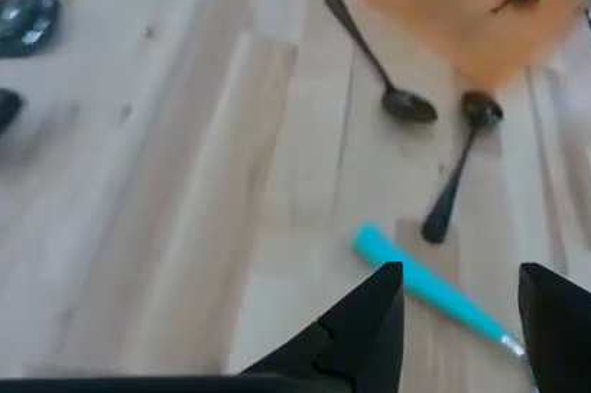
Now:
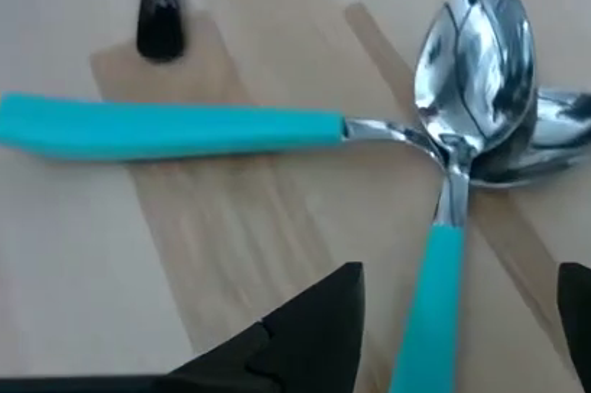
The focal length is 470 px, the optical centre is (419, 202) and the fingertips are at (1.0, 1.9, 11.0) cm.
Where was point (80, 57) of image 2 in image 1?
[391, 216]
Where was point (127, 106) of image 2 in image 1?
[406, 257]
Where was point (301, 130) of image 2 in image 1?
[477, 320]
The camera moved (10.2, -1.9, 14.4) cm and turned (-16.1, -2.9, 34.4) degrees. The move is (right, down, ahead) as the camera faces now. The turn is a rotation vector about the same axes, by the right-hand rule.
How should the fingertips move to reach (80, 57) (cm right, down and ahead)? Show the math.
Same point in image 1: (391, 216)
Lens distortion: small
With the camera's turn undone = (391, 216) rotated by (16.1, 2.9, -34.4) degrees = (387, 96)
Shift in x = 387 - 80 = 307 px
Pixels from centre = 387 - 419 = -32 px
Depth = (focal length · move right - pixels from centre · move ahead) / shift = (470 · 10.2 - (-32) · 14.4) / 307 = (4794 - (-460.8)) / 307 = 5254.8 / 307 = 17.1 cm
Right of the camera ≈ -12.5 cm
Down from the camera ≈ -5.4 cm
From the fingertips = (right, down, depth) - fingertips = (-12.5, -5.4, 17.1) - (1.0, 1.9, 11.0) = (-13.5, -7.3, 6.1) cm
Would the fingertips close on that exact spot? no
